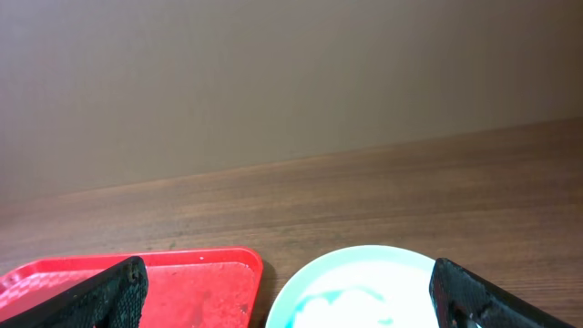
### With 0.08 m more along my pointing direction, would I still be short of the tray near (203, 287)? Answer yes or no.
Yes

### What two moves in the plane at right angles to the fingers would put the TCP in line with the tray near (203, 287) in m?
Left 0.103 m and down 0.209 m

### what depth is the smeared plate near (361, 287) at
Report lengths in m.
0.296 m

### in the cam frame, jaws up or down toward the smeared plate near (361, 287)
Down

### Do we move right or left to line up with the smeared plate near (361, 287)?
Right

